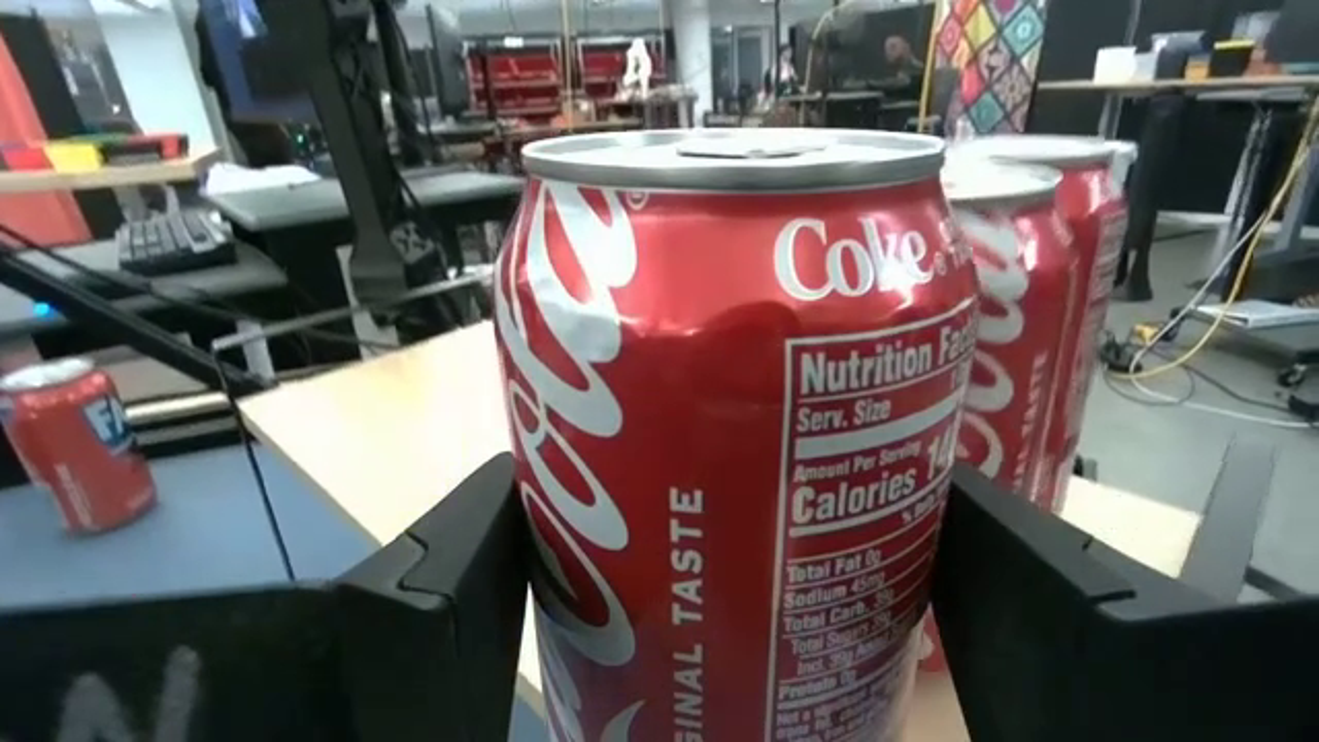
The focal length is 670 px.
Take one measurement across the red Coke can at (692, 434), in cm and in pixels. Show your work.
True size ≈ 5.2 cm
Endpoints: (512, 434), (955, 434)
Size in pixels = 955 − 512 = 443 px
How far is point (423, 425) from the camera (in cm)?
32.4
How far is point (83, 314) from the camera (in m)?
0.567
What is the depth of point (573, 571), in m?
0.079
